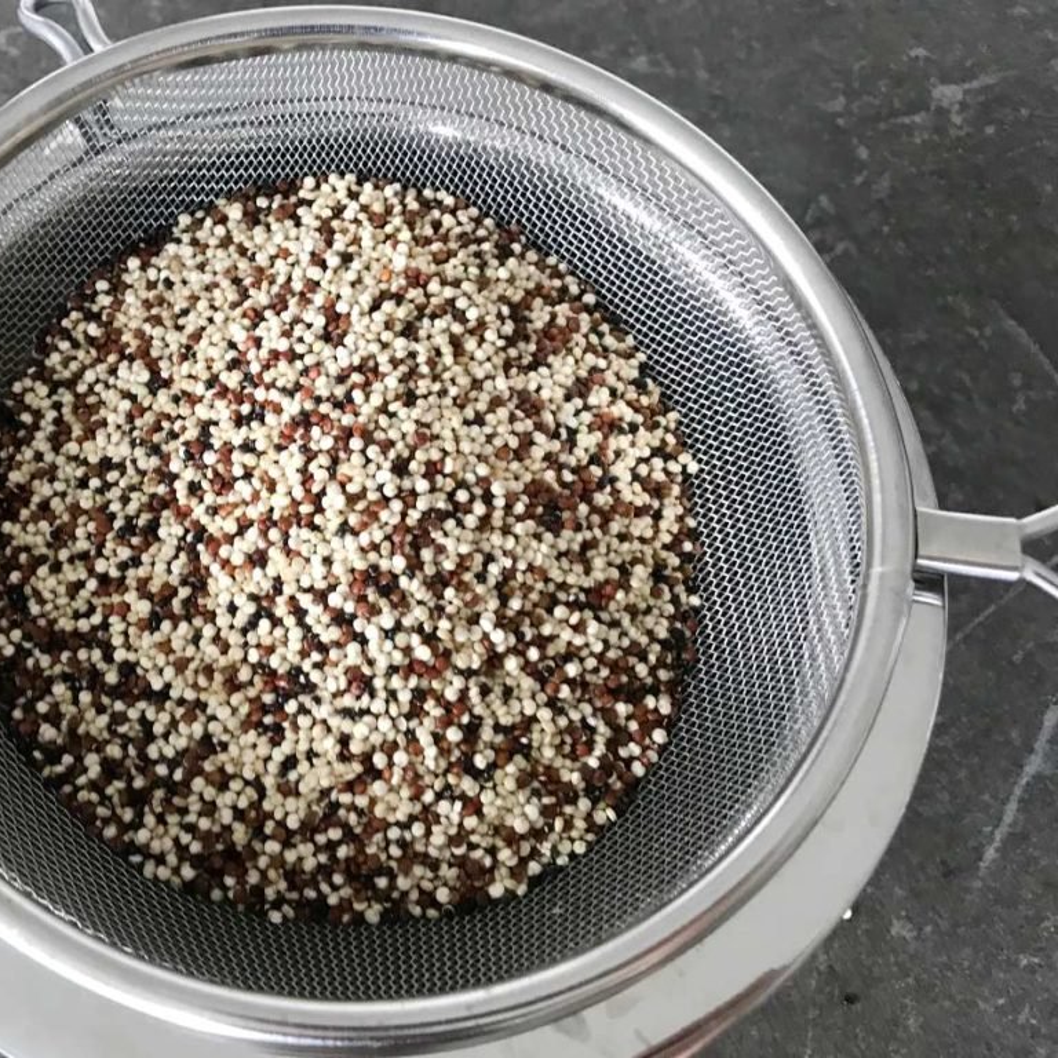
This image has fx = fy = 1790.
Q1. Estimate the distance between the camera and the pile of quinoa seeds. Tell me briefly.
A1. I'd say 0.239 m.

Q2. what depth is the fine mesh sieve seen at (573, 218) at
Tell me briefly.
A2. Its depth is about 0.271 m.

